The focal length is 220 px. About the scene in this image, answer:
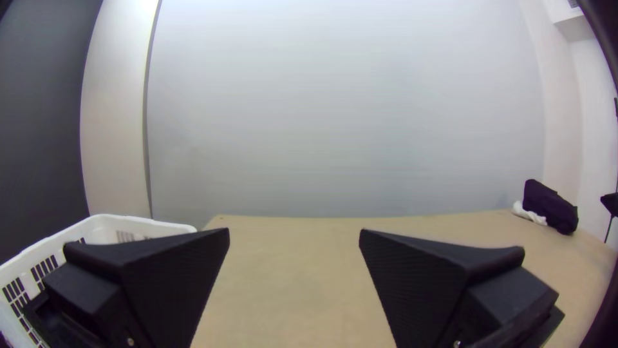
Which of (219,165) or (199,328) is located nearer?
(199,328)

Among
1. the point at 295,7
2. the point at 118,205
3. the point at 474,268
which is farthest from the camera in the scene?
the point at 118,205

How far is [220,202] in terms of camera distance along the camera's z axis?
0.716 m

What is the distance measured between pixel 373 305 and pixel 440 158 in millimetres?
627

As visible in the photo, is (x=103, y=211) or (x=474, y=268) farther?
(x=103, y=211)

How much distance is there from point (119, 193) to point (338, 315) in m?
0.995

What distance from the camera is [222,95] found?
641 millimetres

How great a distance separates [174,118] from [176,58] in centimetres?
22.4

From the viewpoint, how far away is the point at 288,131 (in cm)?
65.2

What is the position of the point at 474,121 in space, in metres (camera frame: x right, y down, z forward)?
(0.666, -0.208, 0.595)

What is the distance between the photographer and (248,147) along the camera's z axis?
671 mm

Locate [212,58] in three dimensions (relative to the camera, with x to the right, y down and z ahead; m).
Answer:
(-0.266, -0.391, 0.616)

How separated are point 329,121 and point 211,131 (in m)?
0.372

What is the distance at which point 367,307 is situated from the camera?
21.6cm

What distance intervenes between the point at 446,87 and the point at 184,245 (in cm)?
82.8

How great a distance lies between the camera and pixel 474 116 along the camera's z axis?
23.23 inches

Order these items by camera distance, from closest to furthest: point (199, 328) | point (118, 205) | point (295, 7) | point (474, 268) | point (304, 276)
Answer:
point (474, 268), point (199, 328), point (304, 276), point (295, 7), point (118, 205)

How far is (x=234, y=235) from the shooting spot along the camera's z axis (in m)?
0.386

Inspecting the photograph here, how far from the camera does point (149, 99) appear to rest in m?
0.661

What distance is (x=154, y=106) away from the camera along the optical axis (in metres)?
0.665

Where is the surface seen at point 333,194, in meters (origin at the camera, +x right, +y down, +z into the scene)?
(0.124, 0.052, 0.685)

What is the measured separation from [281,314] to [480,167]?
86.9cm

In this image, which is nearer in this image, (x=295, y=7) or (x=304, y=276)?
(x=304, y=276)
